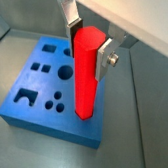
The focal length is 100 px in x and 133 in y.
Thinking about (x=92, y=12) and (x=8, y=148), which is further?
(x=92, y=12)

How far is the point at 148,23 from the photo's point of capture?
0.218 ft

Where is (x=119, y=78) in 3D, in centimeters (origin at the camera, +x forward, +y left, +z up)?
(34.5, -12.7, 1.2)

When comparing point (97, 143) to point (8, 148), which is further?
point (8, 148)

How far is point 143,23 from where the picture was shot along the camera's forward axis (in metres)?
0.068

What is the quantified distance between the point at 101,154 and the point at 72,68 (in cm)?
17.9

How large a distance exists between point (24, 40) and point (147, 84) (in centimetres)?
47.6

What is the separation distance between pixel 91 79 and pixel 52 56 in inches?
8.42

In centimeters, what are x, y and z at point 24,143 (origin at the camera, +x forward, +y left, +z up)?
(23.9, 13.7, -10.6)

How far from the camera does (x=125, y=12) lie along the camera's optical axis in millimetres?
73

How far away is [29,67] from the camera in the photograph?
28.7cm

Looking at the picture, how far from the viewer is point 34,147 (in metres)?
0.236

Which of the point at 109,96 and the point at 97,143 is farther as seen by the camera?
the point at 109,96

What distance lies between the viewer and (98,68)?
0.116 m

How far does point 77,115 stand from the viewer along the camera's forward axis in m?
0.220

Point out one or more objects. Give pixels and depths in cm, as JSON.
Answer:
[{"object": "blue block", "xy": [46, 92], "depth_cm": 25.0}]

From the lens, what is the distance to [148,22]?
0.219 feet

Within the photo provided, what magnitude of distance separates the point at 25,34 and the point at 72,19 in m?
0.429
